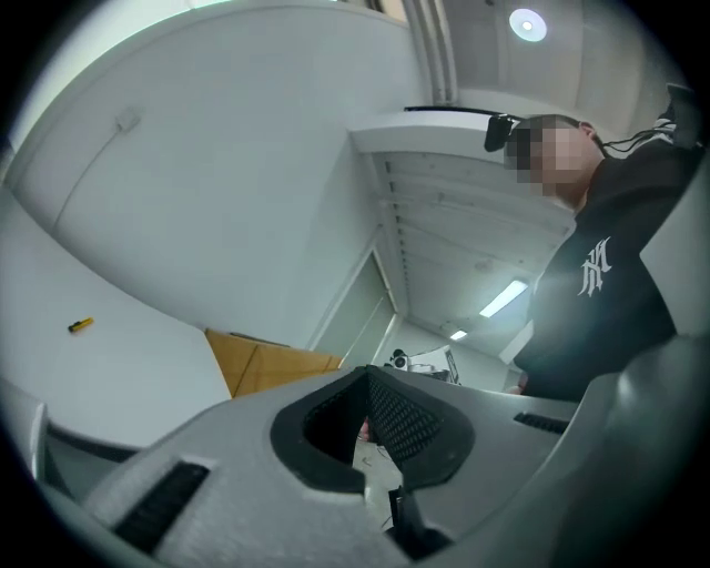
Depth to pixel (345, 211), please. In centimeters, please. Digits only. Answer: 145
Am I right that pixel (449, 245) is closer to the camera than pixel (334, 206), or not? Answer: Nope.
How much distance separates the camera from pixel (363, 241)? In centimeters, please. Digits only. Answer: 186
